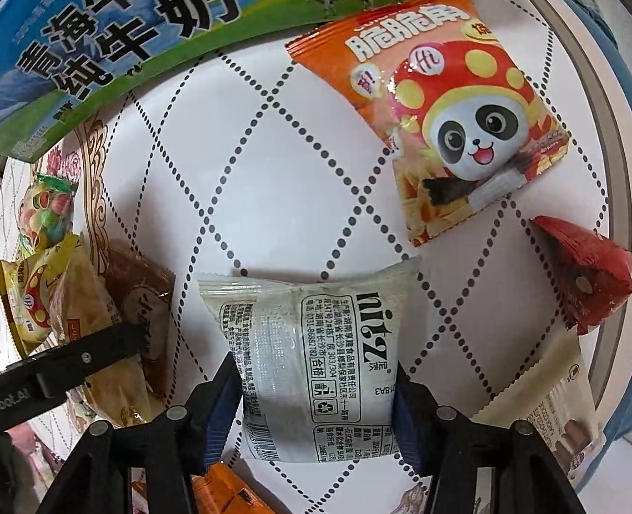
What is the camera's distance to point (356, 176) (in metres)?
0.09

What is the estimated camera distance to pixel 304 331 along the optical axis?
90 mm

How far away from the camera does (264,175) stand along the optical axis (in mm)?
100

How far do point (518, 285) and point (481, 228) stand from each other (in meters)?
0.03

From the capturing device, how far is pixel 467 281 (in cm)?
9.1

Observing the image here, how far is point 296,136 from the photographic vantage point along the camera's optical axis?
0.319ft

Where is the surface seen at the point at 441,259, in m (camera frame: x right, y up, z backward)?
(0.044, 0.000, -0.093)

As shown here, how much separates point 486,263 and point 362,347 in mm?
55

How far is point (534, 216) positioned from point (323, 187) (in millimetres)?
83

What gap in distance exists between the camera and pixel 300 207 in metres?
0.10

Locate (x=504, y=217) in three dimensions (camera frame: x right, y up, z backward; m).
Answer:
(0.070, 0.017, -0.087)

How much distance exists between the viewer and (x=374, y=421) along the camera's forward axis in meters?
0.09

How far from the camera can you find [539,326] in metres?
0.09

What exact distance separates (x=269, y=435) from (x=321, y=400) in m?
0.03

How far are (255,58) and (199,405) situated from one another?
138 millimetres

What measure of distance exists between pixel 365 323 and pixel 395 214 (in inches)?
1.50

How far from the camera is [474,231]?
0.09 metres

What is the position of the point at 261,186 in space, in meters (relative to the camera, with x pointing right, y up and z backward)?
(-0.020, 0.026, -0.100)
